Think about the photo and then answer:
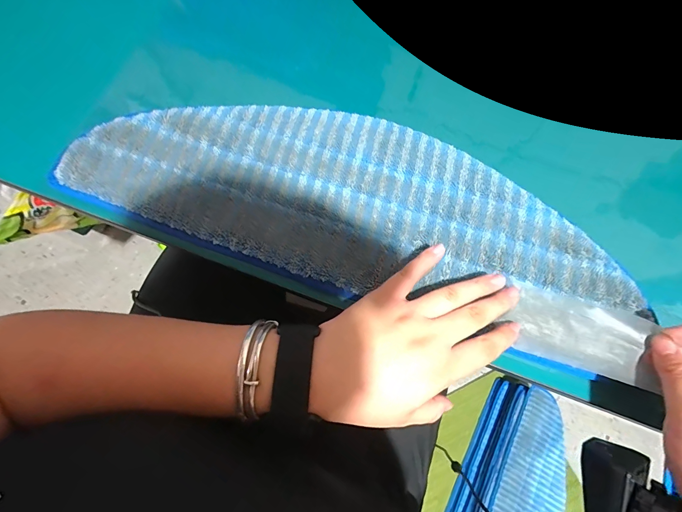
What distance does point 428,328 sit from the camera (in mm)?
210

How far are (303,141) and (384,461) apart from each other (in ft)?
1.12

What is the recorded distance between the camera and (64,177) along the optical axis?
0.871 feet

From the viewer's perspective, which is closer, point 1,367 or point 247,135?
point 1,367

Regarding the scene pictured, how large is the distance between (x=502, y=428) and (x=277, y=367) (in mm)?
874

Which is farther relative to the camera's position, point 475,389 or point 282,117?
point 475,389

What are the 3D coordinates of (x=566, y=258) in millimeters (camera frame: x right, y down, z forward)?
(186, 2, 262)

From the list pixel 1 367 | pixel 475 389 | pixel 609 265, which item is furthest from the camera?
pixel 475 389

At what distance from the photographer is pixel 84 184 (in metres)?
0.27

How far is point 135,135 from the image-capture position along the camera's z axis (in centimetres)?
27.9

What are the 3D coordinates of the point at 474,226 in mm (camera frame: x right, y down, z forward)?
(113, -25, 268)

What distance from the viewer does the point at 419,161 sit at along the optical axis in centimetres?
28.3

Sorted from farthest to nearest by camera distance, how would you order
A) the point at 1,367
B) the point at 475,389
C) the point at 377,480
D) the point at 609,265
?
the point at 475,389 > the point at 377,480 > the point at 609,265 > the point at 1,367

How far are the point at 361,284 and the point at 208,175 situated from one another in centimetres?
15.9

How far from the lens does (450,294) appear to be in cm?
22.1

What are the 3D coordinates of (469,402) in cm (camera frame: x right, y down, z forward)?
(37.3, 42.4, 92.5)

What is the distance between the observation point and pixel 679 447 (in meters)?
0.18

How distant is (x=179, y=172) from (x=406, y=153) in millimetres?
198

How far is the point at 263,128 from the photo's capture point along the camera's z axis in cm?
28.9

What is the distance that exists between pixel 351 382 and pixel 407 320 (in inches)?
2.17

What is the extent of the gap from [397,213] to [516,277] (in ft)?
0.36

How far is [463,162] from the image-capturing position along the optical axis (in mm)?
286

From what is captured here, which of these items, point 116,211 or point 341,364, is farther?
point 116,211
